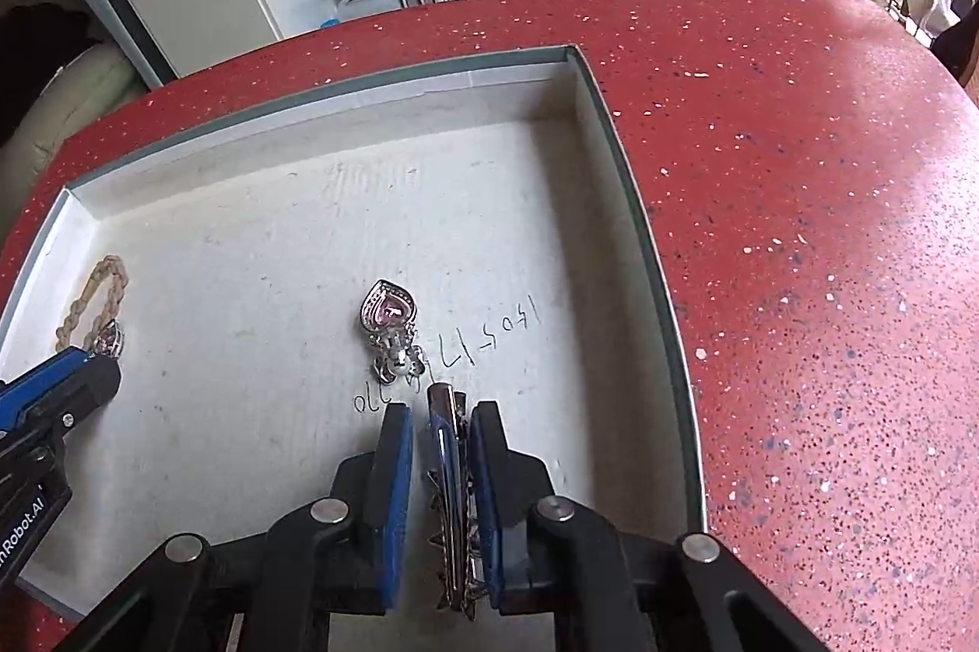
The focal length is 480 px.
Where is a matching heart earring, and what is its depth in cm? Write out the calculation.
Position in the image: (392, 313)
Opposite edges: (380, 279), (400, 378)
Size in pixels = sqrt((400 - 380)^2 + (378 - 279)^2) = 101 px
True size: about 3.3 cm
Depth = focal length * true size / size in pixels = 480 * 3.3 / 101 = 15.7 cm
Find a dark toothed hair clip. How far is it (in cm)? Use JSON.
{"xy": [450, 468], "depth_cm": 11.5}
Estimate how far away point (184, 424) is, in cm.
15.5
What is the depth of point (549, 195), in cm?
16.8
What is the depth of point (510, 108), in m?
0.188
